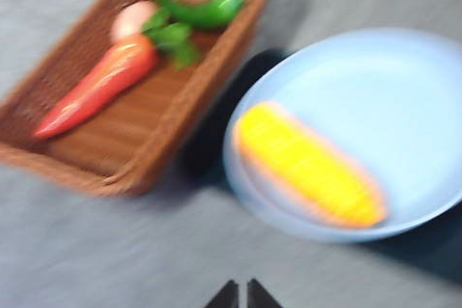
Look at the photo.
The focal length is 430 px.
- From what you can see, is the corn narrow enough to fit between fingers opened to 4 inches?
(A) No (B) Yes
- B
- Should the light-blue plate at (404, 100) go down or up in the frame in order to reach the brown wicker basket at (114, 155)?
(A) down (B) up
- A
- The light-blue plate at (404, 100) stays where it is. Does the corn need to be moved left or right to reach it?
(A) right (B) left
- A
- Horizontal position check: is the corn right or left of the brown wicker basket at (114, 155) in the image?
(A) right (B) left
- A
